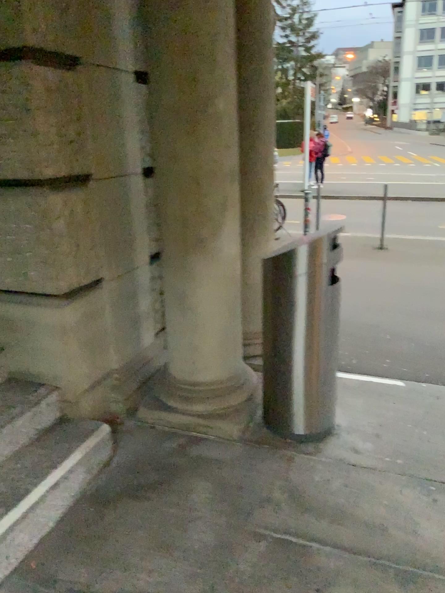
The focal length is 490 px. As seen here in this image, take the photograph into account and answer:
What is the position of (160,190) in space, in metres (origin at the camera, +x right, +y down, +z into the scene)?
(-0.30, -0.48, 2.36)

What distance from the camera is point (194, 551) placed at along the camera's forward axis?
70.0 inches

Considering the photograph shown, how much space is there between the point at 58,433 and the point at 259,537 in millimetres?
1022

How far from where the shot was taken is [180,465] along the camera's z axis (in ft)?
7.38

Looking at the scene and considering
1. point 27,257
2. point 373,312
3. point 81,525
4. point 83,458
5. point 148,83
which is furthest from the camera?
point 373,312

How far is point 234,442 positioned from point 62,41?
6.46 ft

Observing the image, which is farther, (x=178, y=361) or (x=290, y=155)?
(x=290, y=155)

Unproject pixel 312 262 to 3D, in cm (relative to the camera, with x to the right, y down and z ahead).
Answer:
(40, -12, 217)

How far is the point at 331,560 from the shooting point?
5.66 ft

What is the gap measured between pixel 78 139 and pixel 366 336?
2.86 meters

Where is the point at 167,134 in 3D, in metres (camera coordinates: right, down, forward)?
(-0.25, -0.70, 2.21)

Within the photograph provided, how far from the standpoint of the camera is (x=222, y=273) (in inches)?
92.9

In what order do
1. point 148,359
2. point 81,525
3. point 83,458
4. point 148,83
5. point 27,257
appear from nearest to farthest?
point 81,525, point 83,458, point 27,257, point 148,83, point 148,359

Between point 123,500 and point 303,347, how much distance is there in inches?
40.1

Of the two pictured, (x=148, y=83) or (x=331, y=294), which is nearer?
(x=331, y=294)

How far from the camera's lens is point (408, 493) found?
2.04 m

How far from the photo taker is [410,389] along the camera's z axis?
2.92 metres

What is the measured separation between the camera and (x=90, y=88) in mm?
2219

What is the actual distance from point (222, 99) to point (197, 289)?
0.87m

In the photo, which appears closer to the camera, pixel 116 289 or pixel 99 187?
pixel 99 187

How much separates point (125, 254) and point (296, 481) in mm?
1412

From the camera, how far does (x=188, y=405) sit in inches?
99.3

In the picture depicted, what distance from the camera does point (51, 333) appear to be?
7.69 ft
